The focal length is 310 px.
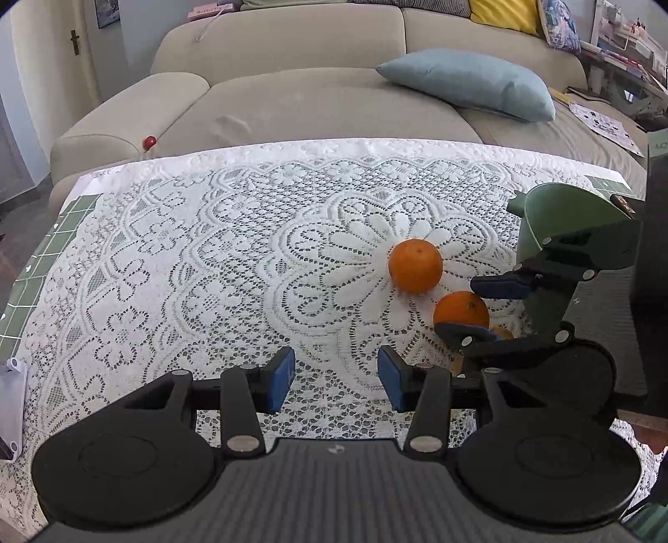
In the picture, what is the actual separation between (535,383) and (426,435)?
0.077 metres

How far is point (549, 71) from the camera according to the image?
0.920m

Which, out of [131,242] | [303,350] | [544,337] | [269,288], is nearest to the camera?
[544,337]

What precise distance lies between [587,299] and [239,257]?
28.2 cm

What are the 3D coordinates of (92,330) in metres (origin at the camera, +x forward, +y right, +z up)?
(0.237, -0.241, -0.051)

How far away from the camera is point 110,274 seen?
0.286 meters

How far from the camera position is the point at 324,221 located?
334mm

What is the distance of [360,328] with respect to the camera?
24.5cm

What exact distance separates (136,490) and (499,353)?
15.3 cm

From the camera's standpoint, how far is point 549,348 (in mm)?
113

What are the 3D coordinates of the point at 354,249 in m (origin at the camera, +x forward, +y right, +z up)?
(0.302, 0.018, 0.029)

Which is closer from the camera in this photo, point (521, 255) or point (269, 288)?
point (521, 255)

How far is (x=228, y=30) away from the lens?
83.0cm

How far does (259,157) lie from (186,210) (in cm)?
14.7

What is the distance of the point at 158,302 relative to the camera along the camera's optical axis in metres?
0.262

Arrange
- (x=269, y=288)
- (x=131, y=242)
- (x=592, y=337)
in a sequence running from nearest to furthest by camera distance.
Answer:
(x=592, y=337) < (x=269, y=288) < (x=131, y=242)

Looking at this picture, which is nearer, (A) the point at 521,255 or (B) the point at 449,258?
(A) the point at 521,255

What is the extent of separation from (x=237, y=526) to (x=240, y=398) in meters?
0.044

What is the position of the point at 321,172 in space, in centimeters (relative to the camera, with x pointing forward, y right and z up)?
(40.3, -1.9, 14.4)

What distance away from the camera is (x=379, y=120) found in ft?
1.758

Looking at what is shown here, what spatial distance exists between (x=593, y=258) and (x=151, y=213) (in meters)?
0.455

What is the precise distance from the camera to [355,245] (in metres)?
0.306

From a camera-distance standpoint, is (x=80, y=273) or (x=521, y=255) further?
(x=80, y=273)
